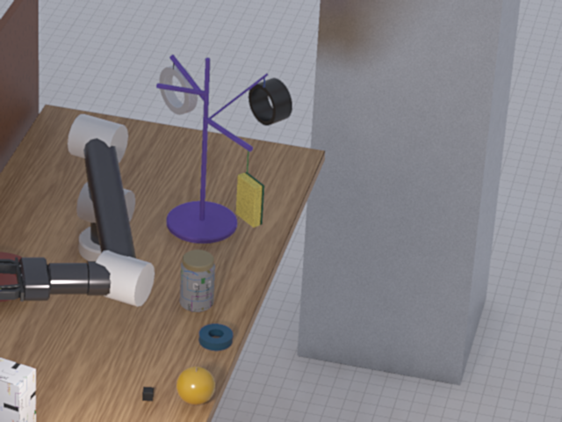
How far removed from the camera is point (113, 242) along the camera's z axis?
4.83 meters

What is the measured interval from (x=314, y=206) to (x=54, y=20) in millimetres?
2002

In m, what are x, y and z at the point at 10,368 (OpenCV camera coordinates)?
(-0.518, 0.301, 4.642)

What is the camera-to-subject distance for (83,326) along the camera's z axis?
5049 millimetres

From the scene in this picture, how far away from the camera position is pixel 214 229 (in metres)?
5.36

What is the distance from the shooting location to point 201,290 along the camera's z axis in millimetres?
5076

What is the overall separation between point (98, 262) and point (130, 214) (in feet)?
1.54

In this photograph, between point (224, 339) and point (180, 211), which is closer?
point (224, 339)

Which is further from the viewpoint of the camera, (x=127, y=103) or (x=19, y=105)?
(x=127, y=103)

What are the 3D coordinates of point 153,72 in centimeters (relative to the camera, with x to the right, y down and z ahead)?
(-39.8, -43.0, 755.3)

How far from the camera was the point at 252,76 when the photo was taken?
297.66 inches

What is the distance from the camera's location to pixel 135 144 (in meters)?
5.67

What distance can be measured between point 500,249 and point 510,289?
0.652 feet

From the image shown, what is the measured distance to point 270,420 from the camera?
610.2 cm

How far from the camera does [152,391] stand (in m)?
4.84

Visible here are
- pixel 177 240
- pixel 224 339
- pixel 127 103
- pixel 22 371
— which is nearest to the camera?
pixel 22 371

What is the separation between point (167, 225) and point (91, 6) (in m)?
2.65

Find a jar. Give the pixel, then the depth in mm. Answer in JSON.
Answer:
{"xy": [197, 280], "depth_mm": 5061}
